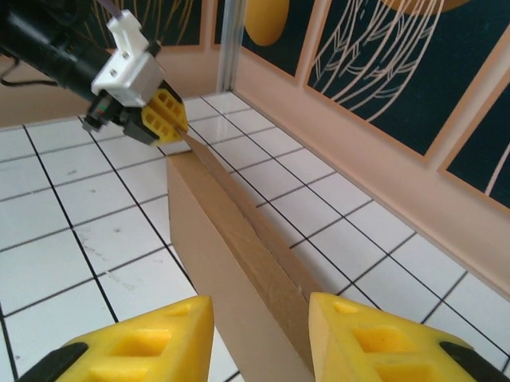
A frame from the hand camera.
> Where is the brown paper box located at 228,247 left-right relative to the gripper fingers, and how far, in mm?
That's 26 mm left.
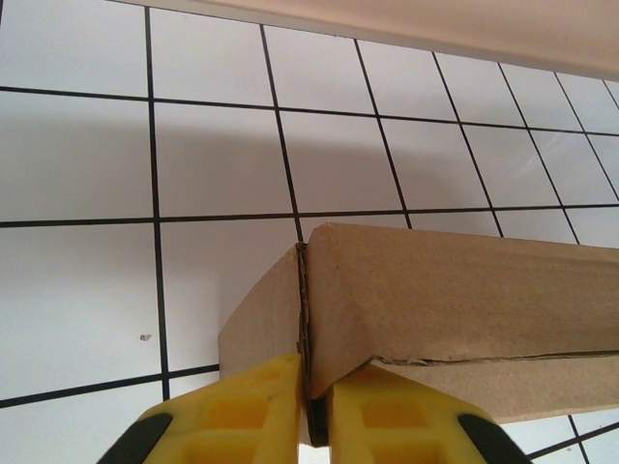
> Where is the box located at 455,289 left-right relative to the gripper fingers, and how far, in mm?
That's 36 mm right.
